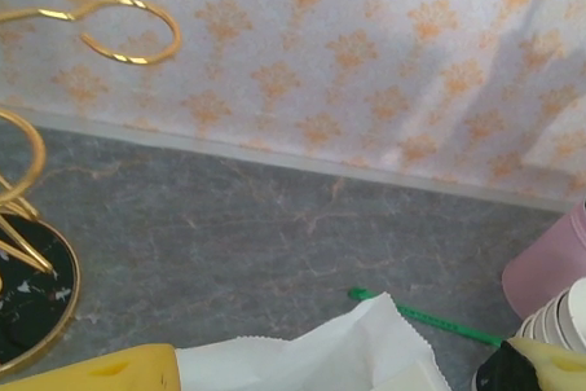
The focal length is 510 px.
Prompt: By how much should the gripper move forward to bring its tips level with the gold hook stand at (0, 271) in centimetres? No need to be exact. Number only.
Response: 28

Prompt: is the gripper right of the gold hook stand at (0, 271)
Response: Yes.

